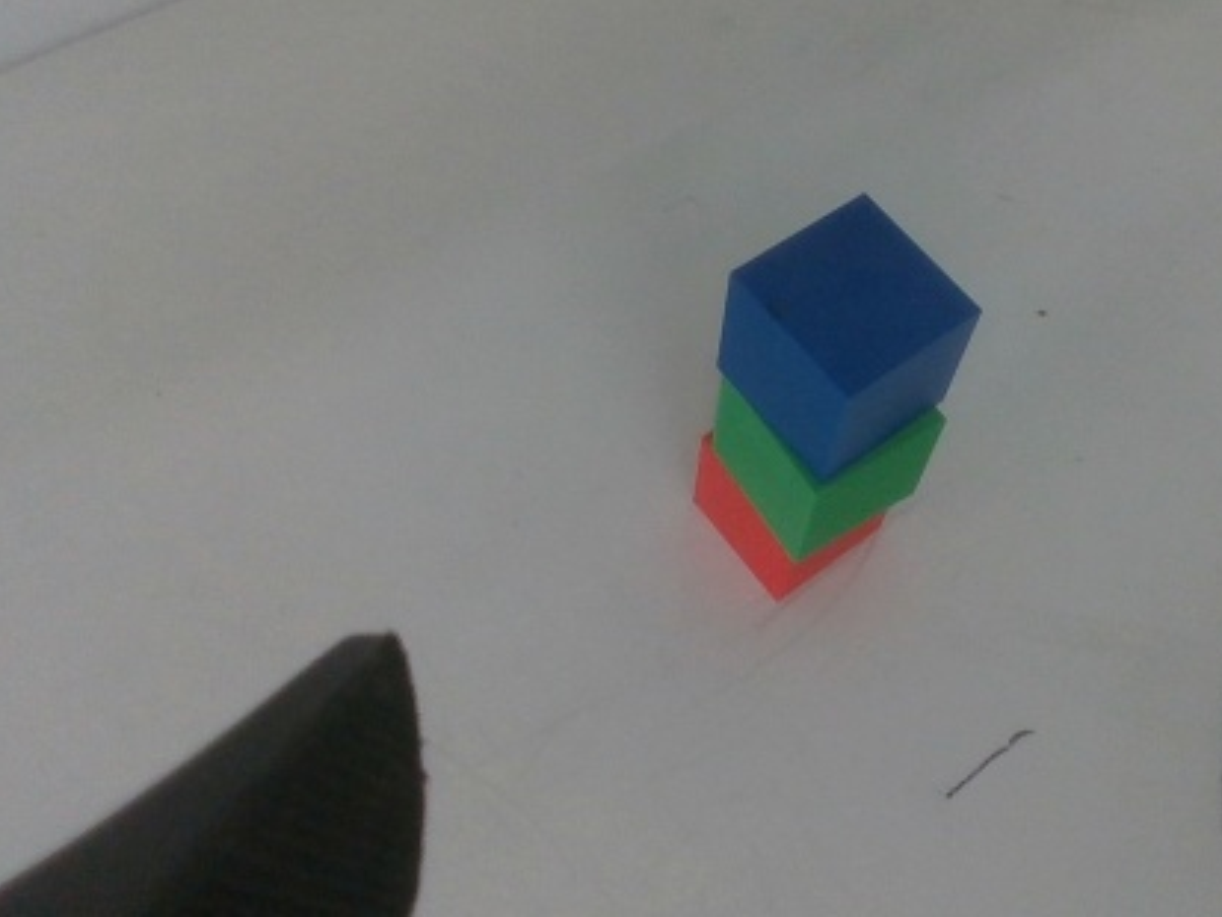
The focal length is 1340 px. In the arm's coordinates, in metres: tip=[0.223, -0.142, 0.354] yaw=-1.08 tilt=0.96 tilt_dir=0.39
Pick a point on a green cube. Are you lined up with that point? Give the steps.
Green cube: at (812, 507)
Spot straight below the gripper: below the picture
Offset right in the picture ≈ 0.034 m
Offset up in the picture ≈ 0.159 m
Picture right, in the arm's axes = (cos(yaw), sin(yaw)) = (cos(-1.08), sin(-1.08)) = (0.471, -0.882)
Picture up, in the arm's axes = (-sin(yaw), cos(yaw)) = (0.882, 0.471)
Move = offset right × picture right + offset up × picture up = 0.034 × (0.471, -0.882) + 0.159 × (0.882, 0.471) = (0.156, 0.045) m
Goal = tip + move = (0.223, -0.142) + (0.156, 0.045) = (0.379, -0.097) m
Length of the move = √(0.156² + 0.045²) = 0.162 m
Lined up (within 0.02 m)? 0.162 ≥ 0.02, so no
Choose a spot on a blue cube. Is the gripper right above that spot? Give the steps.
Blue cube: at (853, 315)
Spot straight below the gripper: below the picture
Offset right in the picture ≈ 0.039 m
Offset up in the picture ≈ 0.187 m
Picture right, in the arm's axes = (cos(yaw), sin(yaw)) = (cos(-1.08), sin(-1.08)) = (0.471, -0.882)
Picture up, in the arm's axes = (-sin(yaw), cos(yaw)) = (0.882, 0.471)
Move = offset right × picture right + offset up × picture up = 0.039 × (0.471, -0.882) + 0.187 × (0.882, 0.471) = (0.183, 0.054) m
Goal = tip + move = (0.223, -0.142) + (0.183, 0.054) = (0.406, -0.088) m
Length of the move = √(0.183² + 0.054²) = 0.191 m
Lined up (within 0.02 m)? 0.191 ≥ 0.02, so no
